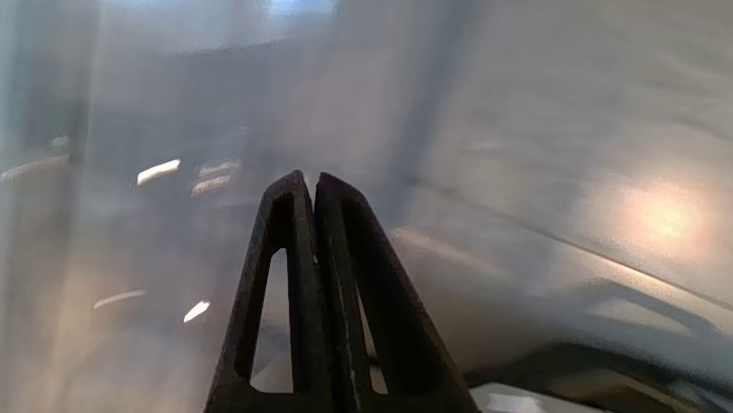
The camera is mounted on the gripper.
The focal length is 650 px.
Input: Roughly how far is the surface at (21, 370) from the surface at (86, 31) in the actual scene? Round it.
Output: They're about 21 centimetres apart.
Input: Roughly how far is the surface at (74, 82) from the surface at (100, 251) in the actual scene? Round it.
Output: They're about 11 centimetres apart.
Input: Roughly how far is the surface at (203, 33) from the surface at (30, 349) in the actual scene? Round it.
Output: They're about 22 centimetres apart.
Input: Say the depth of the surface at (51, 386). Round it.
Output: Depth: 39 centimetres.
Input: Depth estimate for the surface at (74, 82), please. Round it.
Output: Depth: 35 centimetres.
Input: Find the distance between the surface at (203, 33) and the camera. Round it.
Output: 40 centimetres.
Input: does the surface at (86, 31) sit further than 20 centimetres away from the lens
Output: Yes.
